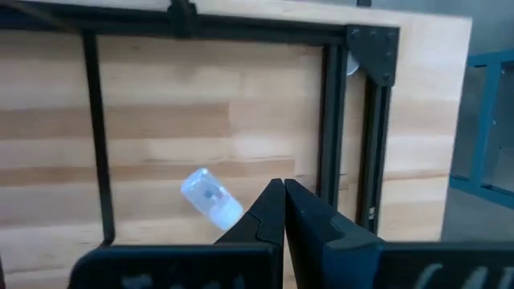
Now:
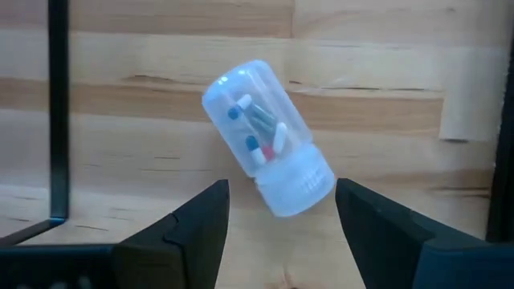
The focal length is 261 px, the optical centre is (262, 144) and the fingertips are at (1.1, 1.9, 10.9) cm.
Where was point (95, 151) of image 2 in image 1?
[127, 200]
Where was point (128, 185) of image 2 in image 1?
[149, 215]
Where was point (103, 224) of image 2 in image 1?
[137, 237]
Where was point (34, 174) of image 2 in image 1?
[90, 217]
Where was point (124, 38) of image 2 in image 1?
[139, 141]
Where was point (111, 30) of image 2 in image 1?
[132, 137]
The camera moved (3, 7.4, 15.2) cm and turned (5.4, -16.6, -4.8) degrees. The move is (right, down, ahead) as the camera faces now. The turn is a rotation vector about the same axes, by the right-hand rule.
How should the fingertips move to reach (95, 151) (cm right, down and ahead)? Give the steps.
In image 1: (127, 200)
Lens distortion: small
With the camera's turn undone = (127, 200) rotated by (-5.4, 16.6, 4.8) degrees = (206, 212)
Parallax in x = 206 - 95 = 111 px
Pixels from centre = 206 - 262 = -56 px
Depth = (focal length * move right - pixels from centre * move ahead) / parallax = (261 * 3 - (-56) * 15.2) / 111 = (783 - (-851.2)) / 111 = 1634.2 / 111 = 14.7 cm
Right of the camera = (x - centre x) * depth / focal length = (95 - 262) * 14.7 / 261 = -9.4 cm
Down from the camera = (y - centre y) * depth / focal length = (151 - 144) * 14.7 / 261 = 0.4 cm
Offset = (right, down, depth) - fingertips = (-9.4, 0.4, 14.7) - (1.1, 1.9, 10.9) = (-10.5, -1.5, 3.8) cm
Would the fingertips close on that exact spot? no
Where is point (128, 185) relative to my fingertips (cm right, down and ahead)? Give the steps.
In image 1: (149, 215)
Lens distortion: small
With the camera's turn undone = (149, 215) rotated by (-5.4, 16.6, 4.8) degrees = (223, 229)
Parallax in x = 223 - 128 = 95 px
Pixels from centre = 223 - 262 = -39 px
Depth = (focal length * move right - pixels from centre * move ahead) / parallax = (261 * 3 - (-39) * 15.2) / 95 = (783 - (-592.8)) / 95 = 1375.8 / 95 = 14.5 cm
Right of the camera = (x - centre x) * depth / focal length = (128 - 262) * 14.5 / 261 = -7.4 cm
Down from the camera = (y - centre y) * depth / focal length = (185 - 144) * 14.5 / 261 = 2.3 cm
Offset = (right, down, depth) - fingertips = (-7.4, 2.3, 14.5) - (1.1, 1.9, 10.9) = (-8.5, 0.4, 3.6) cm
Would the fingertips close on that exact spot? no
